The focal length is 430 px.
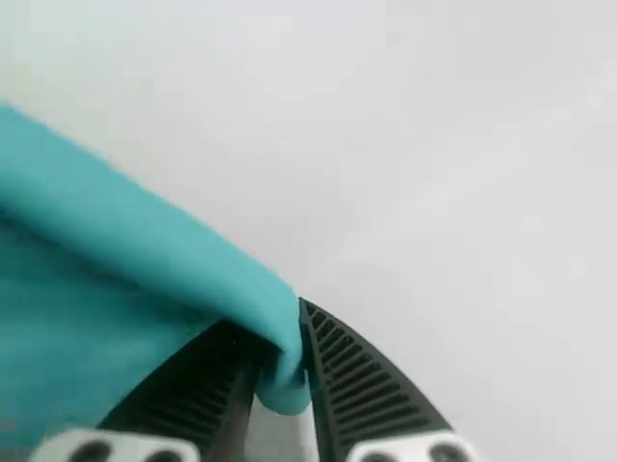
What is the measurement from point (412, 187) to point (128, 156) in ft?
1.142

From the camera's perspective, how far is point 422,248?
0.518 meters

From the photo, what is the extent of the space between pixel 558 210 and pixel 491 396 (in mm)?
240

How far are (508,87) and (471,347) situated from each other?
1.009 feet

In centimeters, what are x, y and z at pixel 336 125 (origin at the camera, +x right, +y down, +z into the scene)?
(2.2, -12.3, 50.4)

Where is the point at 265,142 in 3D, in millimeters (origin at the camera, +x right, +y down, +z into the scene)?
(-62, -105, 515)

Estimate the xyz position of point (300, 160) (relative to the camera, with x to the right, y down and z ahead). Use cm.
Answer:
(-2.1, -8.4, 51.4)

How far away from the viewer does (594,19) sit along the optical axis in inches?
18.45

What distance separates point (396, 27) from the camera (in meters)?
0.482

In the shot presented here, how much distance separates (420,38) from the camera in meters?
0.482

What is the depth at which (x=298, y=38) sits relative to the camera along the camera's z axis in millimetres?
491

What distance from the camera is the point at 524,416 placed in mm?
539

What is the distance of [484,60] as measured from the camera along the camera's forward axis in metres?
0.482

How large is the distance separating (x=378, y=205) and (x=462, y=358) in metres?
0.216

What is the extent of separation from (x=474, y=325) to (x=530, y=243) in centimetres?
11.8

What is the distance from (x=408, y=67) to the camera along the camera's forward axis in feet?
1.603

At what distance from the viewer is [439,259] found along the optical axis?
518 mm

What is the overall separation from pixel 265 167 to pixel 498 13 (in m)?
0.309
